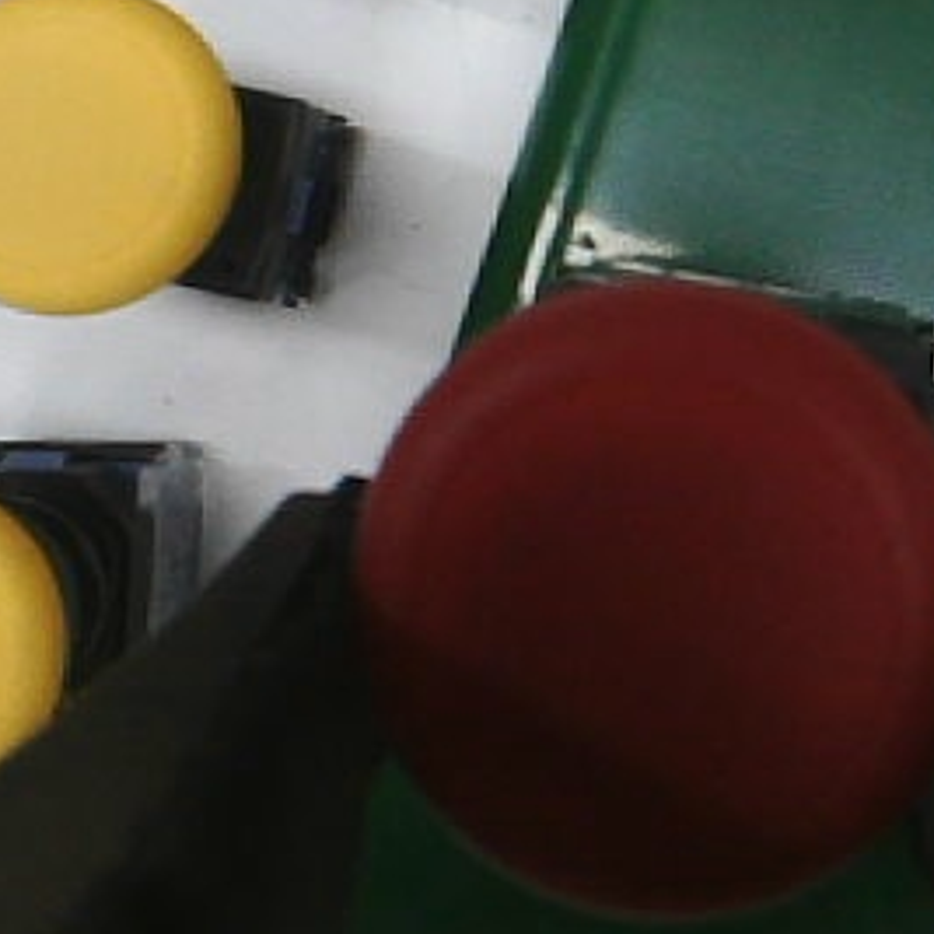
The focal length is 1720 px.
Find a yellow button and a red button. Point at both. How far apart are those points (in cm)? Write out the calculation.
Yellow button: at (71, 117), depth ≈ 19.7 cm
Red button: at (669, 564), depth ≈ 10.4 cm
Gap across the image ≈ 7.5 cm
Depth gap = 19.7 - 10.4 = 9.3 cm
Straight-line distance = √(gap across the image² + depth gap²) = √(7.5² + 9.3²) = 11.9 cm
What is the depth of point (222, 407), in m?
0.271
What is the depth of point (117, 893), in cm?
6.6
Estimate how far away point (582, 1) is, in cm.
20.7
